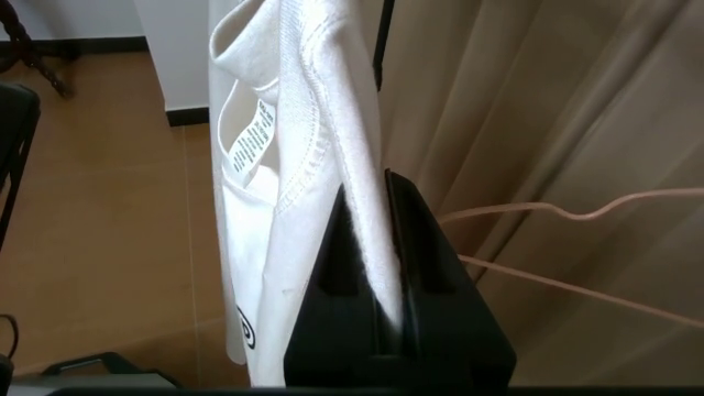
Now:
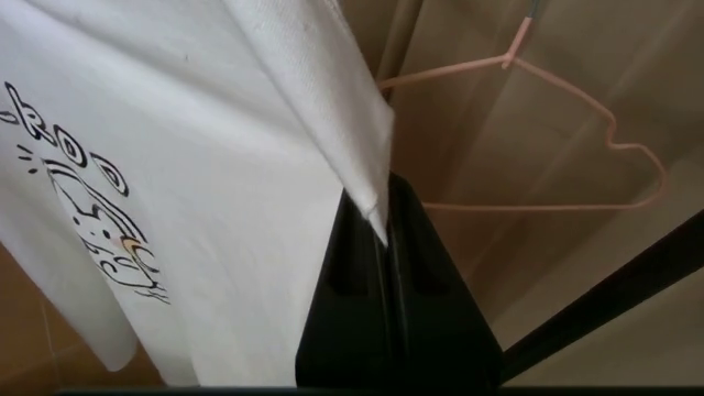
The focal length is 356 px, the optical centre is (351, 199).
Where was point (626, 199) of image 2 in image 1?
out of view
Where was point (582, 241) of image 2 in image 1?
out of view
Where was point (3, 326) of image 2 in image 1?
[163, 294]
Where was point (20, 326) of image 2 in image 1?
[174, 297]
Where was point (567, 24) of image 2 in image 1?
out of view
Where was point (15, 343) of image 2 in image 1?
[170, 311]
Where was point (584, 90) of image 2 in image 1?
out of view
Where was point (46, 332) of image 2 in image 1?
[191, 307]
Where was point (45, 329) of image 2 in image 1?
[191, 304]
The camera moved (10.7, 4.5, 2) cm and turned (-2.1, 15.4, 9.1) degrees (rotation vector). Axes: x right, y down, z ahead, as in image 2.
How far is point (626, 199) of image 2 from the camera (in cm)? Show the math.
Match in image 1: out of view, so can't triangulate
Depth by eye ≈ 45.8 cm
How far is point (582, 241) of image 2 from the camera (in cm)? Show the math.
Match in image 1: out of view, so can't triangulate
Depth by eye ≈ 52.4 cm
